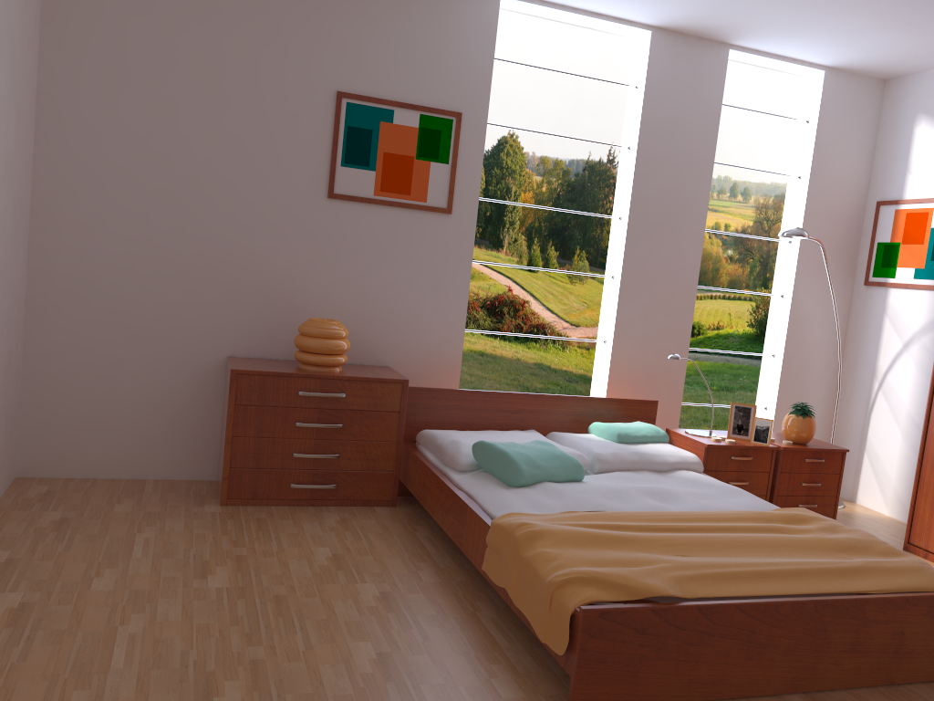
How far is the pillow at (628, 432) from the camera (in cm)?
415.2
